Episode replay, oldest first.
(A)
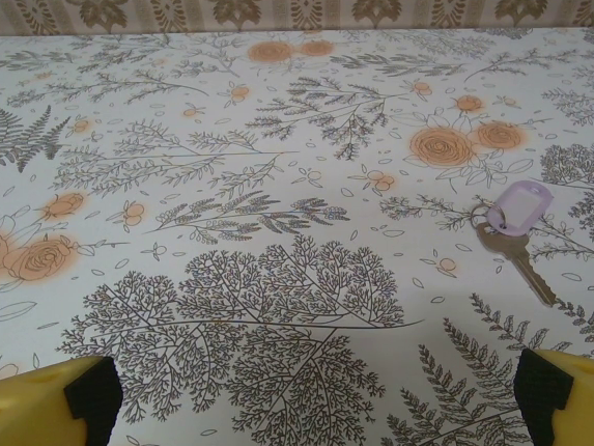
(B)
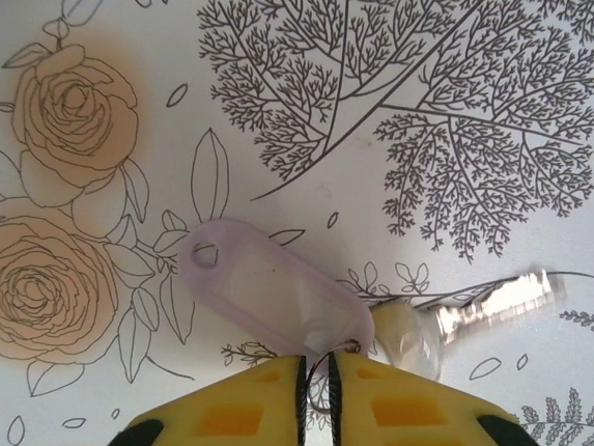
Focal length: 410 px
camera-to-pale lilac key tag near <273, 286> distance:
9.4 cm
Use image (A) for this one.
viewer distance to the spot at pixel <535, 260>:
19.7 cm
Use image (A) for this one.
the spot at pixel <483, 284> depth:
19.1 cm
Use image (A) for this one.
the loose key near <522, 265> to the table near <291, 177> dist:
13.6 cm
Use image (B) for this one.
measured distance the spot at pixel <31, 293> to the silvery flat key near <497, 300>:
10.9 cm
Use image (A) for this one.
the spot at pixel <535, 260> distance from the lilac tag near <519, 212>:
3.0 cm
